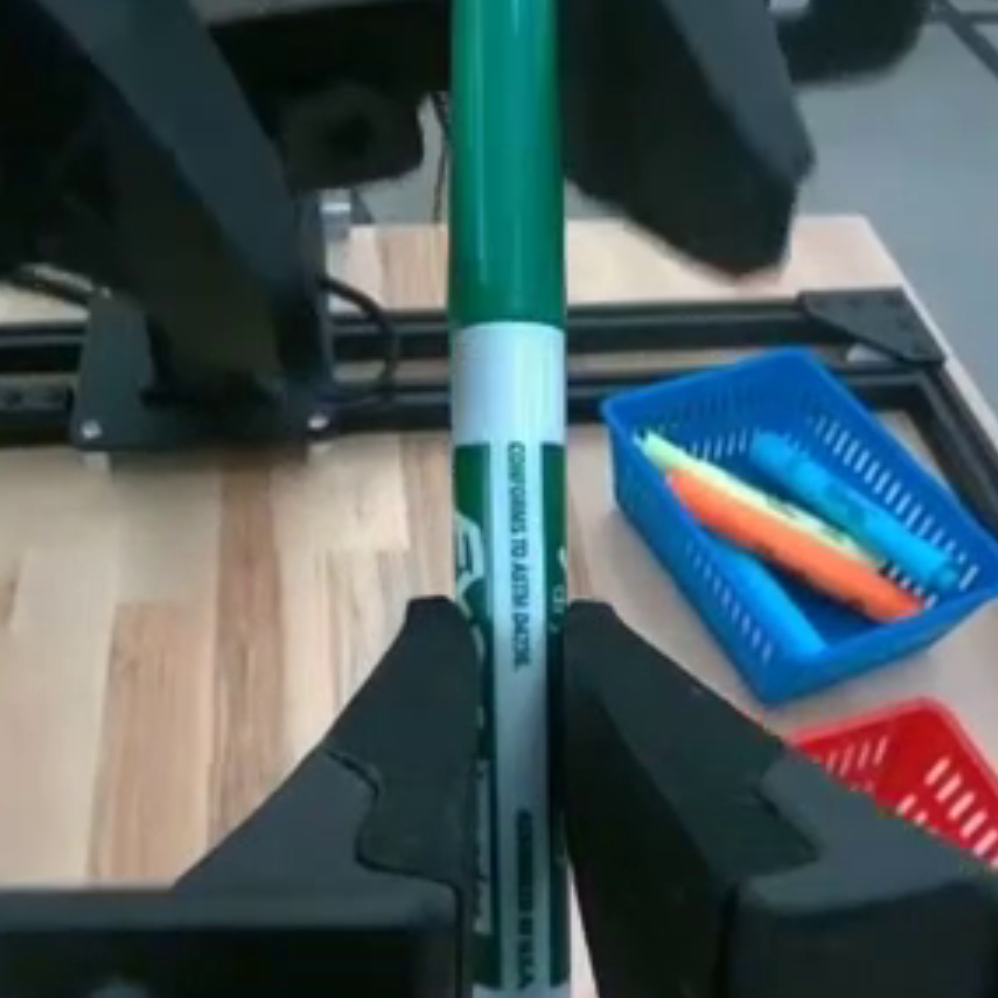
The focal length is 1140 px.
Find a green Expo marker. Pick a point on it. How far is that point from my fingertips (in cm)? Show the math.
Where the fingertips would meet: pixel (511, 641), depth: about 10.9 cm
Green Expo marker: pixel (506, 267), depth: about 10.6 cm
Ahead = object depth - fingertip depth = 10.6 - 10.9 = -0.3 cm
Right of the fingertips: about -0.1 cm
Down from the fingertips: about -3.5 cm
Total distance = sqrt(ahead^2 + right^2 + down^2) = sqrt((-0.3)^2 + (-0.1)^2 + (-3.5)^2) = 3.5 cm
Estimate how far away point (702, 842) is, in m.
0.063
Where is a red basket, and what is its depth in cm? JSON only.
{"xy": [901, 754], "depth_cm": 40.9}
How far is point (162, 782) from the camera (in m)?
0.435
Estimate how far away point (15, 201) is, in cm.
14.0
